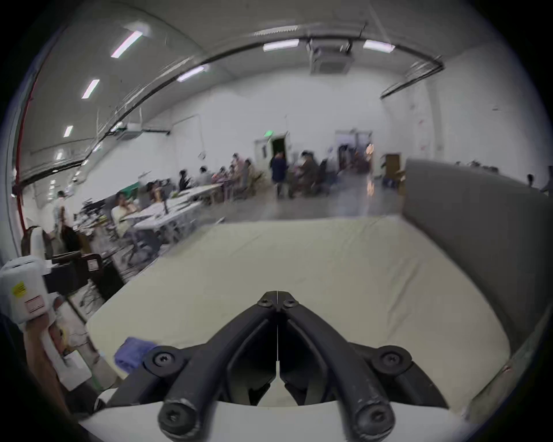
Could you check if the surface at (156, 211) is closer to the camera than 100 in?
yes

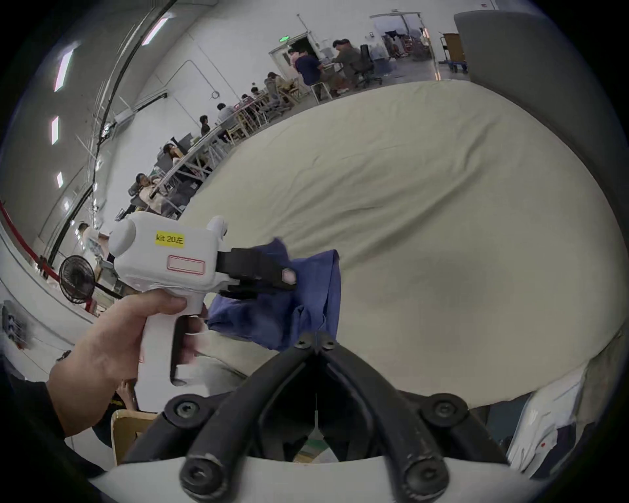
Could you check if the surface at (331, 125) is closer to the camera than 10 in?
no

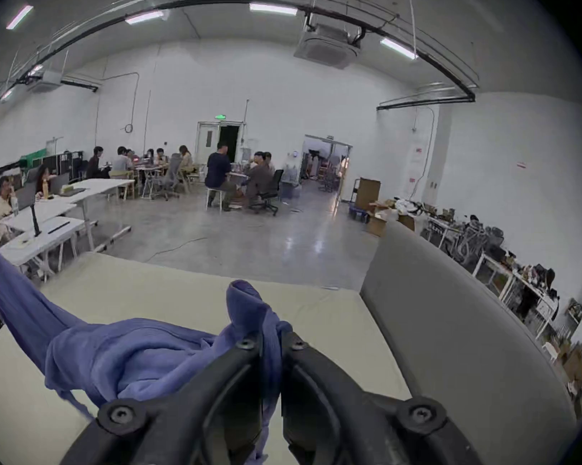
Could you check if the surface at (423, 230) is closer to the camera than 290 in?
yes

